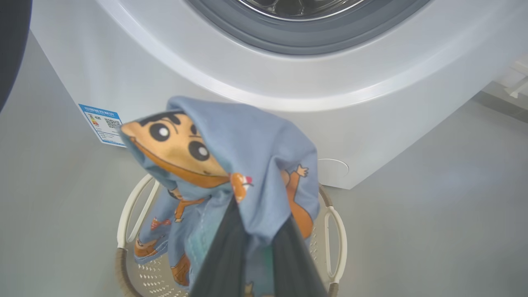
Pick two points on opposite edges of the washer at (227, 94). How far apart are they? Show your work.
True span ≈ 58.1 cm
Opposite edges: (70, 94), (474, 94)
Span in pixels = 474 - 70 = 404 px
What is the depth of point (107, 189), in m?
0.392
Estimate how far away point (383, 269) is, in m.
0.426
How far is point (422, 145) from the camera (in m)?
0.724
